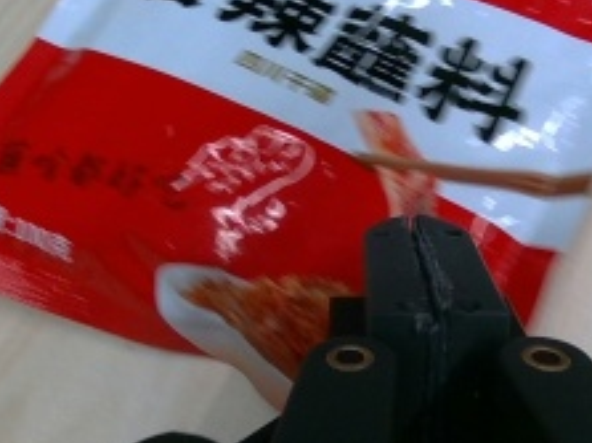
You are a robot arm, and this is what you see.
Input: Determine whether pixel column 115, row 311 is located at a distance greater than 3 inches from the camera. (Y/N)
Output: Y
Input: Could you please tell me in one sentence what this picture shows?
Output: A black gripper is positioned over a red and pale blue packet with Chinese writing and pictures of food printed on it.
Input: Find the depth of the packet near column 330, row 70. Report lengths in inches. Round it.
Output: about 6 inches
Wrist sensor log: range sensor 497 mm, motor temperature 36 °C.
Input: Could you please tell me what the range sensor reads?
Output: 497 mm
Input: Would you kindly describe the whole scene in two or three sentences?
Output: A shiny red and pale blue food packet lies at an angle on a light-coloured surface. It has large black Chinese characters across the top, with pictures of a white spoon of reddish-brown seasoning and a piece of food held by chopsticks. The black jaws of a gripper reach in from the bottom of the view and cover part of the packet.
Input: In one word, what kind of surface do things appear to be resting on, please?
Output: Table
